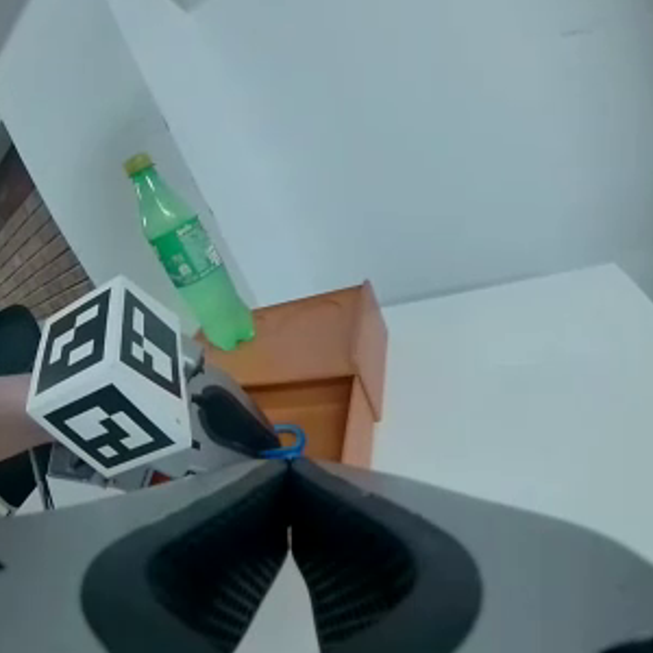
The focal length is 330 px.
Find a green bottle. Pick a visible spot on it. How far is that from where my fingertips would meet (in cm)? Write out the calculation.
Where the fingertips would meet: at (273, 454), depth: about 10.7 cm
Green bottle: at (188, 253), depth: about 33.1 cm
Ahead = object depth - fingertip depth = 33.1 - 10.7 = 22.4 cm
Right of the fingertips: about -10.3 cm
Down from the fingertips: about -10.3 cm
Straight-line distance = sqrt(ahead^2 + right^2 + down^2) = sqrt(22.4^2 + (-10.3)^2 + (-10.3)^2) = 26.7 cm
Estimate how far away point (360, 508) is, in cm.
7.3
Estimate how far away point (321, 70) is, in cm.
46.8
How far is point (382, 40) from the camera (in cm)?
41.5
